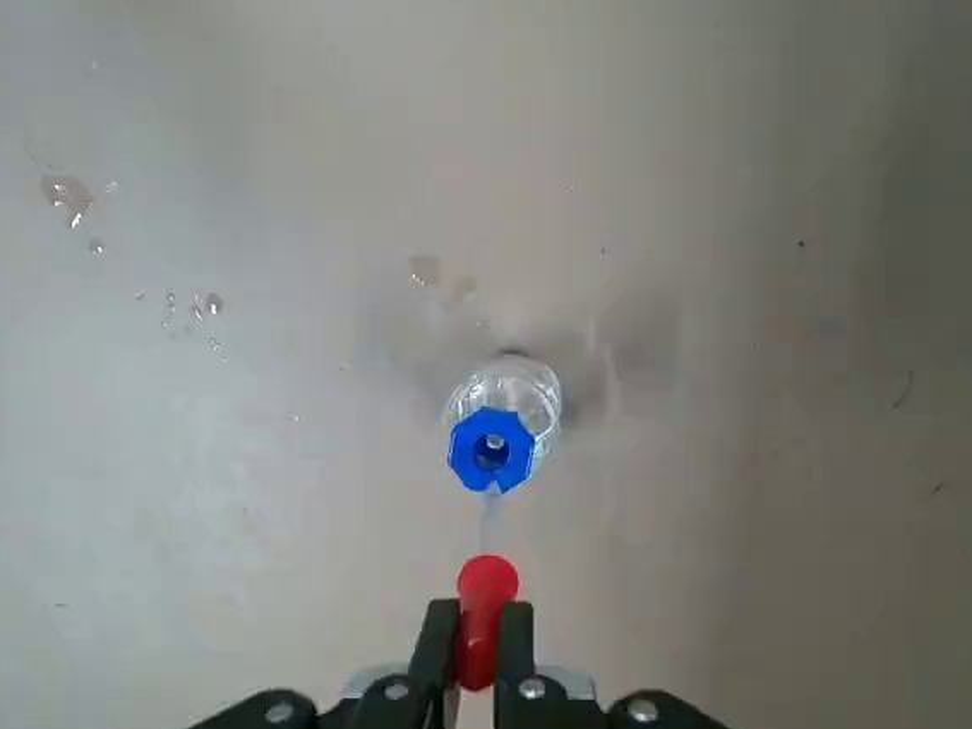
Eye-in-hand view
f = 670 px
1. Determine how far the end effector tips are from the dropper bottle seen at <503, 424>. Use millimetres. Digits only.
125
